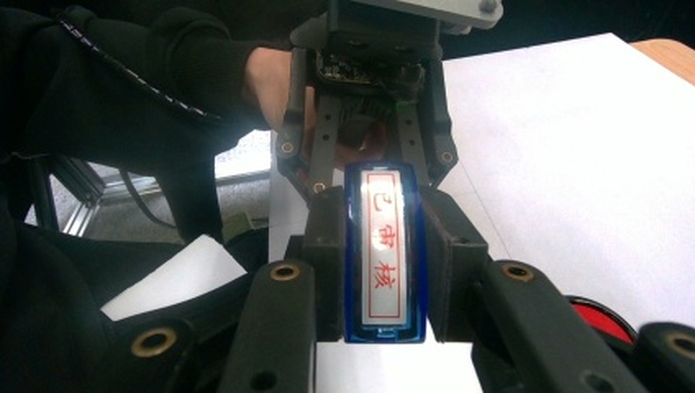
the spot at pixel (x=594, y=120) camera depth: 38.9 cm
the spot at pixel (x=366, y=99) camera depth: 16.6 cm
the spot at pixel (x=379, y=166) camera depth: 10.3 cm
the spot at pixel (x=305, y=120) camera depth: 16.4 cm
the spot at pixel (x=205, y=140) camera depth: 29.4 cm
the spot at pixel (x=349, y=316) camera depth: 8.6 cm
